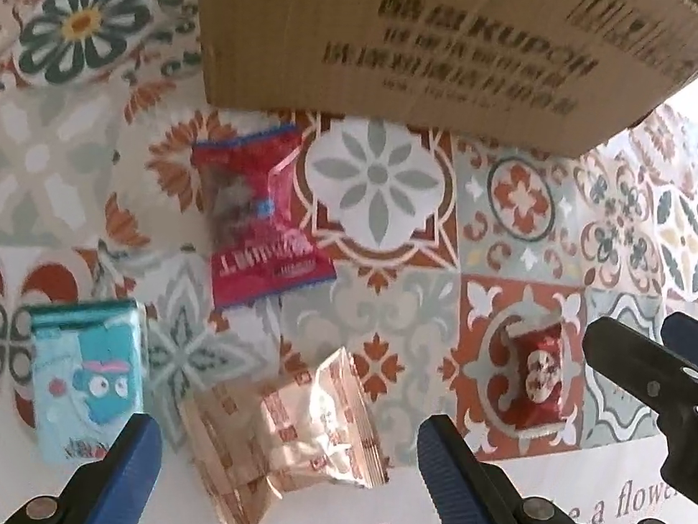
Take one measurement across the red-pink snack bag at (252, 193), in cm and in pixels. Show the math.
Physical span: about 7.6 cm
Opposite edges: (239, 136), (276, 294)
Span in the image = sqrt((276 - 239)^2 + (294 - 136)^2) = 162 px
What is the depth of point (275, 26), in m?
0.150
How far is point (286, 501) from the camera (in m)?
0.201
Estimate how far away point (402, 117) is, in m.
0.217
